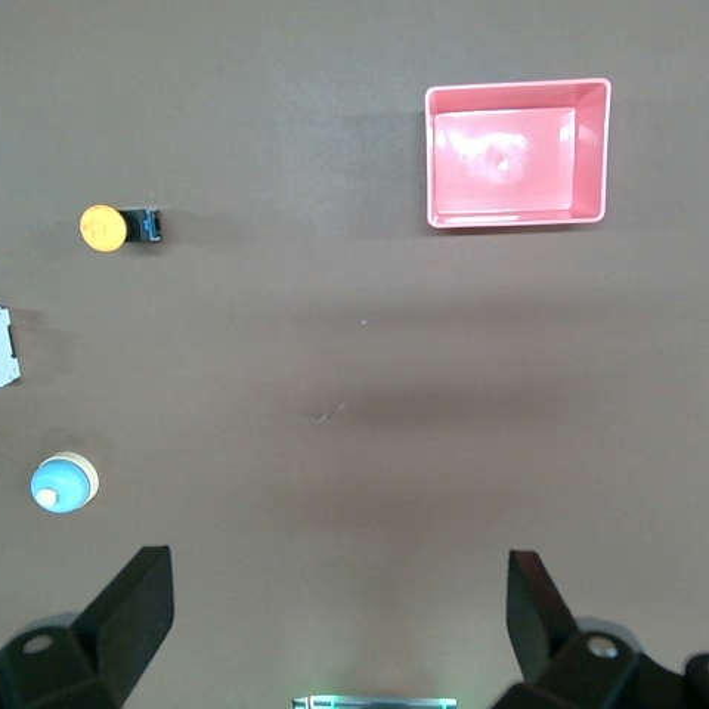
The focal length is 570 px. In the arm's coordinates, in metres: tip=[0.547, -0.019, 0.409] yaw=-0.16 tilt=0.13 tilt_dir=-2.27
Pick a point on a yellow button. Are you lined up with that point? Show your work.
Yellow button: pixel (102, 222)
Where the gripper would land: (395, 323)
Offset right in the image ≈ -0.243 m
Offset up in the image ≈ 0.102 m
Image right, in the arm's axes = (cos(yaw), sin(yaw)) = (cos(-0.16), sin(-0.16)) = (0.987, -0.159)
Image up, in the arm's axes = (-sin(yaw), cos(yaw)) = (0.159, 0.987)
Move = offset right * image right + offset up * image up = -0.243 * (0.987, -0.159) + 0.102 * (0.159, 0.987) = (-0.224, 0.139) m
New position = tip + move = (0.547, -0.019) + (-0.224, 0.139) = (0.323, 0.120) m
Length of the move = sqrt((-0.224)^2 + 0.139^2) = 0.264 m
Lined up (within 0.02 m)? 0.264 >= 0.02, so no
